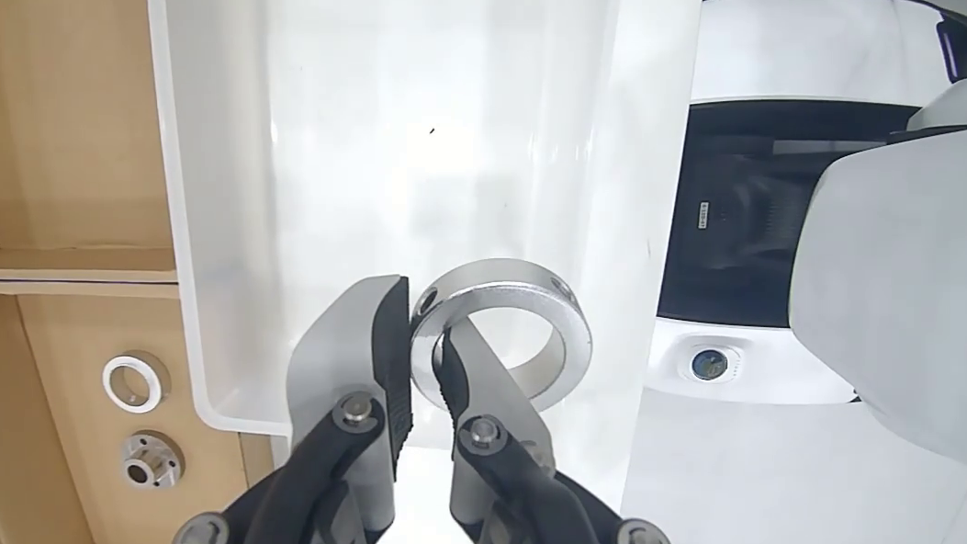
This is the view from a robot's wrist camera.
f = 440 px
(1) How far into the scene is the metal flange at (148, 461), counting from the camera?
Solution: It's 357 millimeters away.
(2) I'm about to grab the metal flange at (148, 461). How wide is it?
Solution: Maybe 48 millimeters.
